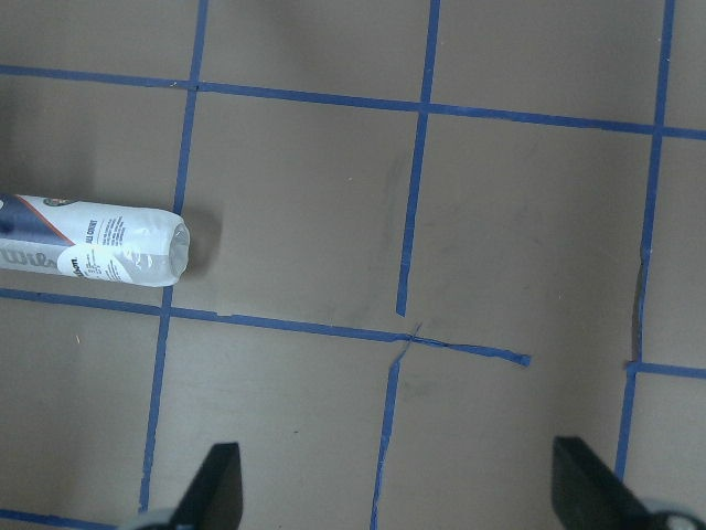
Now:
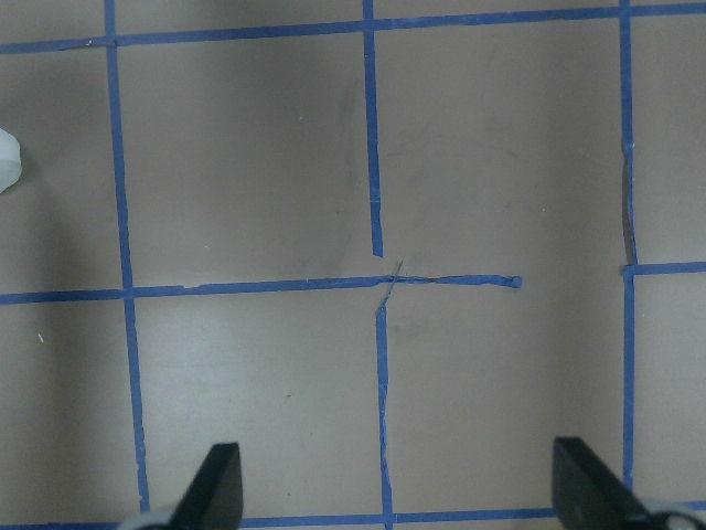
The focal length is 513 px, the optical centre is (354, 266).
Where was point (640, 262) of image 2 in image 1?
[644, 360]
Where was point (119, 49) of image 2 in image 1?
[199, 94]
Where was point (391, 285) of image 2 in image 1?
[407, 343]
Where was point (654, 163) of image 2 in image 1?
[668, 271]
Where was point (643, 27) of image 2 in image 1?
[673, 146]
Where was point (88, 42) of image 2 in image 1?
[173, 83]
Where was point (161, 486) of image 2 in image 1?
[161, 498]
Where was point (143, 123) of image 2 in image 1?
[209, 161]
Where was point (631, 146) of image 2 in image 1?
[649, 251]
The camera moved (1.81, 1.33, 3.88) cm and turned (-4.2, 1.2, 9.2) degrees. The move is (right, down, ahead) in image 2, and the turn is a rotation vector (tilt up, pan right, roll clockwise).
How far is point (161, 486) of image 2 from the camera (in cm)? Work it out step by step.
Match in image 1: (161, 498)
Lens distortion: small
Without the rotation = (161, 498) rotated by (4.2, -1.2, -9.2) degrees = (191, 483)
Disparity in x = 191 - 161 = 30 px
Pixels from centre = 191 - 354 = -163 px
Depth = (focal length · move right - pixels from centre · move ahead) / disparity = (513 · 1.81 - (-163) · 3.88) / 30 = (928.53 - (-632.44)) / 30 = 1560.97 / 30 = 52.0 cm
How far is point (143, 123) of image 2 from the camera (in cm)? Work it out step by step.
Match in image 1: (209, 161)
Lens distortion: small
Without the rotation = (209, 161) rotated by (4.2, -1.2, -9.2) degrees = (177, 147)
Disparity in x = 177 - 143 = 34 px
Pixels from centre = 177 - 354 = -177 px
Depth = (focal length · move right - pixels from centre · move ahead) / disparity = (513 · 1.81 - (-177) · 3.88) / 34 = (928.53 - (-686.76)) / 34 = 1615.29 / 34 = 47.5 cm
